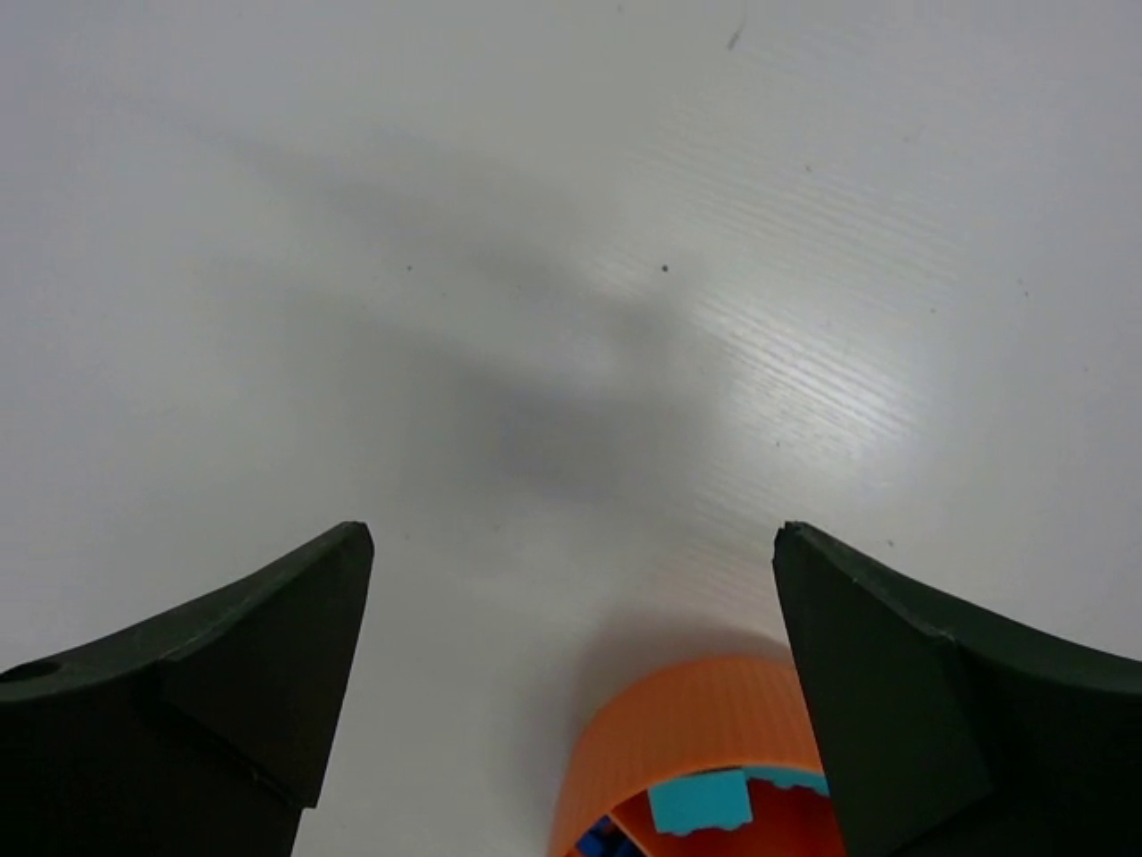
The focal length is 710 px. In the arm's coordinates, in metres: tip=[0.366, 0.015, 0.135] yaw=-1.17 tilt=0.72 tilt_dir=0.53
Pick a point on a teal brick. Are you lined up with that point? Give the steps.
Teal brick: at (696, 800)
Where the gripper would land, going straight down: (613, 438)
Gap right in the picture ≈ 0.032 m
Gap up in the picture ≈ -0.105 m
Picture right, in the arm's axes = (cos(yaw), sin(yaw)) = (cos(-1.17), sin(-1.17)) = (0.390, -0.921)
Picture up, in the arm's axes = (-sin(yaw), cos(yaw)) = (0.921, 0.390)
Move = gap right * picture right + gap up * picture up = 0.032 * (0.390, -0.921) + (-0.105) * (0.921, 0.390) = (-0.084, -0.070) m
New position = tip + move = (0.366, 0.015) + (-0.084, -0.070) = (0.282, -0.055) m
Length of the move = sqrt((-0.084)^2 + (-0.070)^2) = 0.109 m
Lined up (within 0.02 m)? 0.109 >= 0.02, so no
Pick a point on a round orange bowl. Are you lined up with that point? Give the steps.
Round orange bowl: at (687, 723)
Where the gripper would land, going straight down: (613, 438)
Gap right in the picture ≈ 0.030 m
Gap up in the picture ≈ -0.090 m
Picture right, in the arm's axes = (cos(yaw), sin(yaw)) = (cos(-1.17), sin(-1.17)) = (0.390, -0.921)
Picture up, in the arm's axes = (-sin(yaw), cos(yaw)) = (0.921, 0.390)
Move = gap right * picture right + gap up * picture up = 0.030 * (0.390, -0.921) + (-0.090) * (0.921, 0.390) = (-0.071, -0.063) m
New position = tip + move = (0.366, 0.015) + (-0.071, -0.063) = (0.295, -0.048) m
Length of the move = sqrt((-0.071)^2 + (-0.063)^2) = 0.095 m
Lined up (within 0.02 m)? 0.095 >= 0.02, so no
